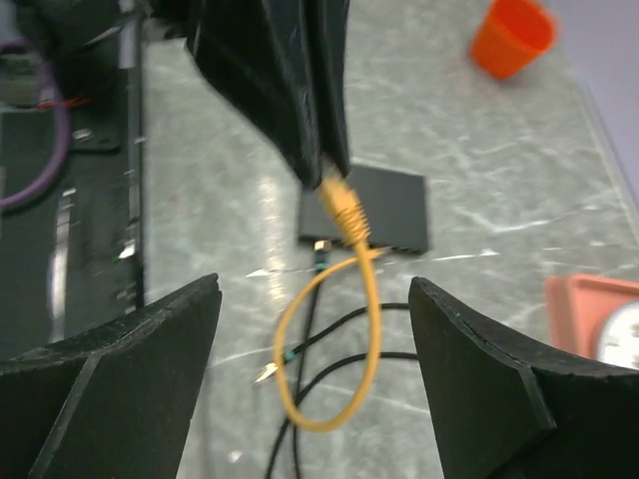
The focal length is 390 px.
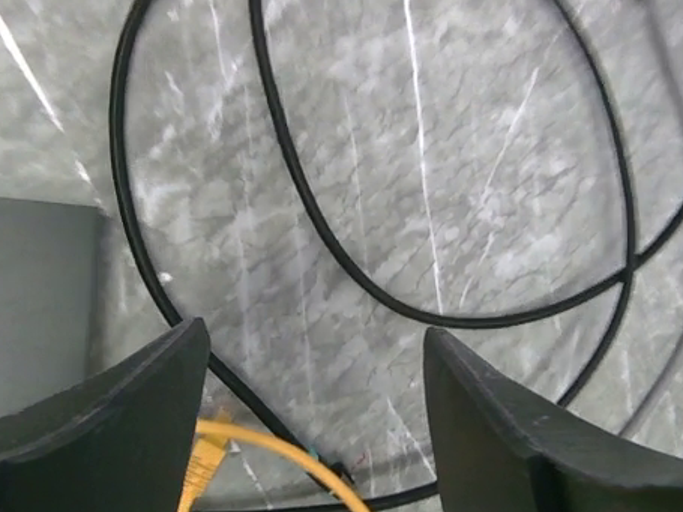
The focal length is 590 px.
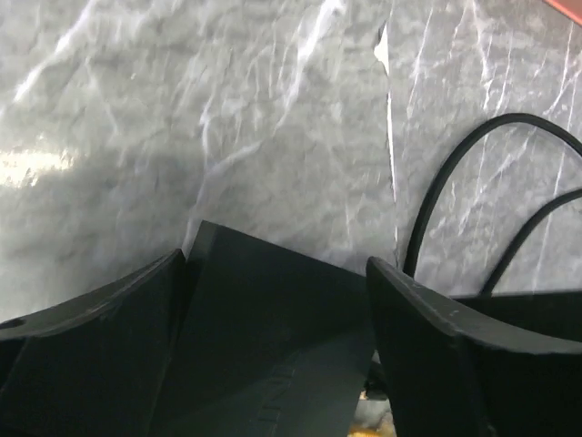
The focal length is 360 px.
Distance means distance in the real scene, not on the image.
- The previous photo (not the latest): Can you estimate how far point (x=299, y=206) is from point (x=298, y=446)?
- I get 114mm.
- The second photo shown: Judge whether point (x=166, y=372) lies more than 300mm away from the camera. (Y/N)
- N
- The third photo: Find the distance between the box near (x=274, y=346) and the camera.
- Looks like 153mm.
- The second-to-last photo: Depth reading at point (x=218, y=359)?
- 266mm.
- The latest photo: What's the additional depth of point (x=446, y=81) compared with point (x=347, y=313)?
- Roughly 57mm.
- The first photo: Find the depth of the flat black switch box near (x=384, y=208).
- Somewhere near 470mm.
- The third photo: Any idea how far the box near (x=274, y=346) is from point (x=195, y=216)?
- roughly 66mm
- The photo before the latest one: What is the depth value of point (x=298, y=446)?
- Roughly 274mm from the viewpoint.
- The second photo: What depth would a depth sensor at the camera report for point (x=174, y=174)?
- 266mm.
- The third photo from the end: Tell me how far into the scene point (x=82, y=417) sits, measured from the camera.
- Point (x=82, y=417) sits about 68mm away.
